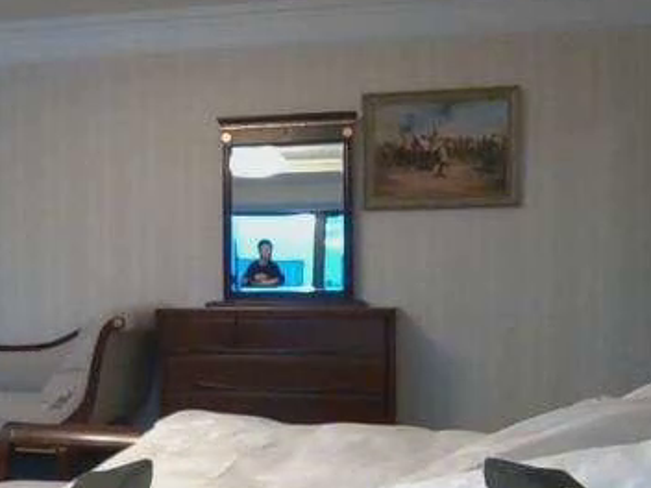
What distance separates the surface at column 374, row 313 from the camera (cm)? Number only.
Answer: 334.4
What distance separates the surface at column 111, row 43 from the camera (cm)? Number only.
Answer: 407.6
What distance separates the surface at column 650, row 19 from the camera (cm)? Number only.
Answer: 376.6
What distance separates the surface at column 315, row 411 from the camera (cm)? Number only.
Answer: 333.9
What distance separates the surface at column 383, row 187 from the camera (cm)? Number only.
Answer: 385.7
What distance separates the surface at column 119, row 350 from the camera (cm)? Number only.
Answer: 335.9
